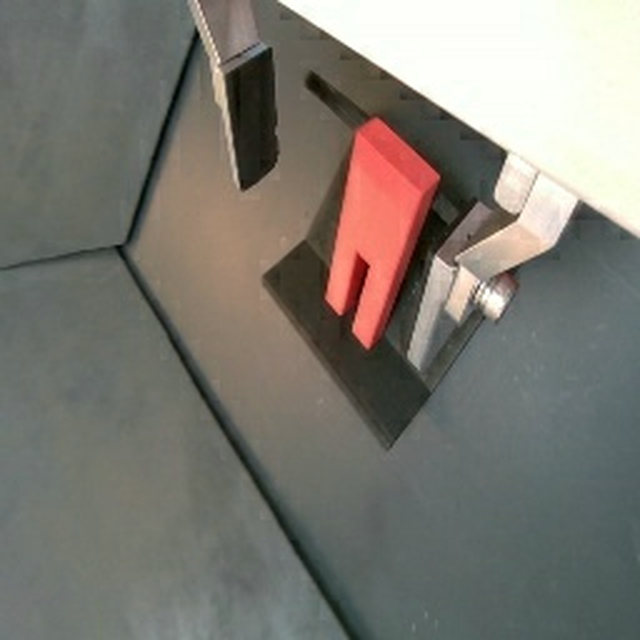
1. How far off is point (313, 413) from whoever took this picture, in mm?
299
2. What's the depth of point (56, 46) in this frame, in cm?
32.2
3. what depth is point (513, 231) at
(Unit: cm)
8.7
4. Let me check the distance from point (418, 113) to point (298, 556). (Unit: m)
0.257
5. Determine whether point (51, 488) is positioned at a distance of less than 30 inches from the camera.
Yep.
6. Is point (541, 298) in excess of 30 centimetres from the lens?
Nope.
